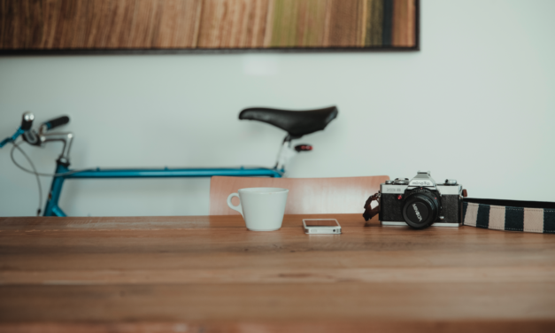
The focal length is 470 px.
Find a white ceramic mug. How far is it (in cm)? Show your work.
Pixel: (261, 207)
Edge pixels: (227, 202), (284, 211)
Apparent size = √((284 - 227)² + (211 - 202)²) = 58 px
Real size ≈ 8.8 cm
Depth = focal length · real size / apparent size = 470 · 8.8 / 58 = 71.3 cm
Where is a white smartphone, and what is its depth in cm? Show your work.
Pixel: (321, 226)
Edge pixels: (303, 225), (340, 227)
Apparent size = √((340 - 303)² + (227 - 225)²) = 37 px
Real size ≈ 5.6 cm
Depth = focal length · real size / apparent size = 470 · 5.6 / 37 = 71.1 cm
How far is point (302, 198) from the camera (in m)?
1.084
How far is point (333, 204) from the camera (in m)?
1.080
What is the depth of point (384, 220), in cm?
78.3
